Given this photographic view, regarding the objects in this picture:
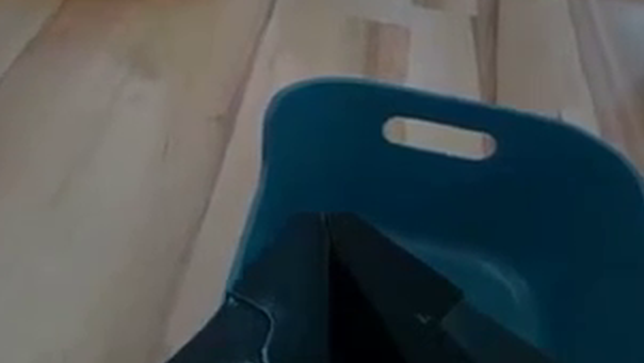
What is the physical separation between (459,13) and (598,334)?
0.280 meters

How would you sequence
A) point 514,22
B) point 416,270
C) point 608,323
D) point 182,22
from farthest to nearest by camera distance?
point 514,22
point 182,22
point 608,323
point 416,270

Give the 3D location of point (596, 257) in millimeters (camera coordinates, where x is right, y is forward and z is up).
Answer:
(104, 281, -28)

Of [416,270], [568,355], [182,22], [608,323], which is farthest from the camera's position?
[182,22]

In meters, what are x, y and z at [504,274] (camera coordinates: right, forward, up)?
(0.080, 0.325, -0.041)

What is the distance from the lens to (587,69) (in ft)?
1.511

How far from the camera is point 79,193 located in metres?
0.326

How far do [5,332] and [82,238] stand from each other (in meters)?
0.054

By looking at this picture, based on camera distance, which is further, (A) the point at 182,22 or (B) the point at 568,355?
(A) the point at 182,22

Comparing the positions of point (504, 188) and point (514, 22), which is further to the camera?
point (514, 22)

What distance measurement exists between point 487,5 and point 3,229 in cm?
36.0

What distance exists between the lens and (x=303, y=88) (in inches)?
10.95

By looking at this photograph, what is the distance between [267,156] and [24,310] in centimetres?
11.9

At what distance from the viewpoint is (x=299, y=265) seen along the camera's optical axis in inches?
3.34

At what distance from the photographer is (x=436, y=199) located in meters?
0.318

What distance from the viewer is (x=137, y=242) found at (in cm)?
31.2

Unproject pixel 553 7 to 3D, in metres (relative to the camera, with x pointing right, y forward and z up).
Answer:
(0.166, 0.511, 0.127)

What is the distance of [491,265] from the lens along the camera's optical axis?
0.327 m

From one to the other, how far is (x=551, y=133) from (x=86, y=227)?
206 millimetres

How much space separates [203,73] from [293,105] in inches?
5.56

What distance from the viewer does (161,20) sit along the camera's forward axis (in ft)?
1.428

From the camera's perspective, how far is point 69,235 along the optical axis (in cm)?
30.8

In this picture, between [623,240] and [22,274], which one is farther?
[22,274]
